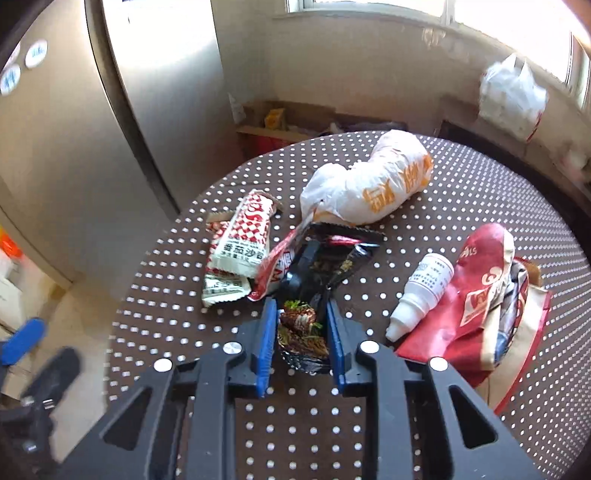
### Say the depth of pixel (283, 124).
Around 111 centimeters.

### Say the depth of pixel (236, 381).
Around 6 centimeters.

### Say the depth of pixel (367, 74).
Around 80 centimeters.

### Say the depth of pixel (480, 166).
Around 20 centimeters.

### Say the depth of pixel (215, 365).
Around 6 centimeters.

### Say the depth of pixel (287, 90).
Around 105 centimeters.

